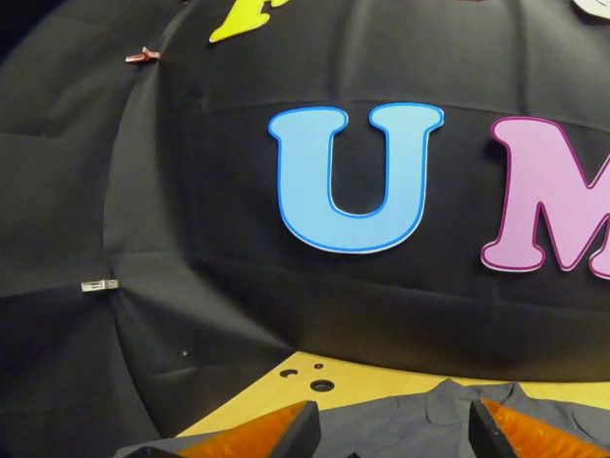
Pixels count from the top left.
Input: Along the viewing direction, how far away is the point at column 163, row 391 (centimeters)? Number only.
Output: 70.8
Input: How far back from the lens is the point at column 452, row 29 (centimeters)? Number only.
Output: 45.0
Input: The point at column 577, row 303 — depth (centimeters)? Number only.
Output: 39.8
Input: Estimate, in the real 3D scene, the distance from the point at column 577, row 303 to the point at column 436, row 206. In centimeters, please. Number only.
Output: 34.4
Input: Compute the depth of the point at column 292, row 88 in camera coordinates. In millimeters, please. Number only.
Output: 611
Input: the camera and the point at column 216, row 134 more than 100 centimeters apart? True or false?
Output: false
